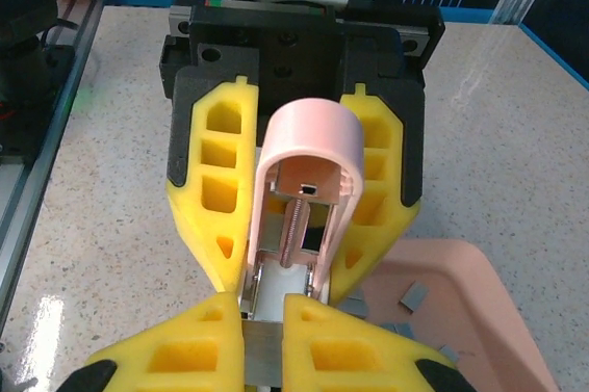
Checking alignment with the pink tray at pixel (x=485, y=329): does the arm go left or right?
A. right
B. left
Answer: A. right
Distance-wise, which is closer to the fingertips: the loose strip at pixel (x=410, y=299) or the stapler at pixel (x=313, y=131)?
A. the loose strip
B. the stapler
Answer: B. the stapler
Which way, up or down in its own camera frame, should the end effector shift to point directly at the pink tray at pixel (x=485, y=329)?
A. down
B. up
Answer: A. down
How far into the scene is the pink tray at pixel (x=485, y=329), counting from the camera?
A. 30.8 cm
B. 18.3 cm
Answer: A. 30.8 cm
